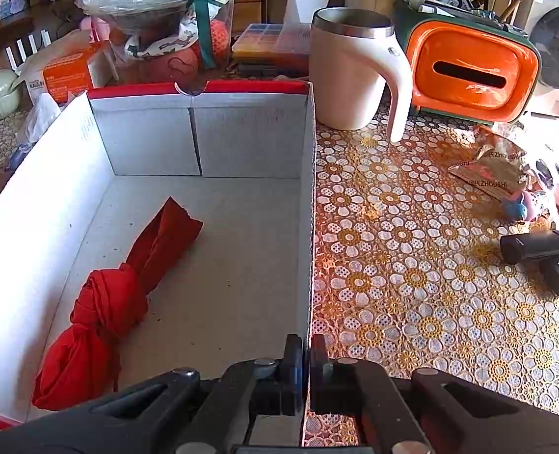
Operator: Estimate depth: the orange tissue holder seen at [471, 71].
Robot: 14.9 inches
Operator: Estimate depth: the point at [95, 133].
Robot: 12.3 inches
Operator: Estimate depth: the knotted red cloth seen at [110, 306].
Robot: 9.1 inches
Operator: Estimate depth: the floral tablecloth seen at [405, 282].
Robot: 11.1 inches
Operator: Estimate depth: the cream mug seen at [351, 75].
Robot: 14.1 inches
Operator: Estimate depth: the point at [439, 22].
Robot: 13.4 inches
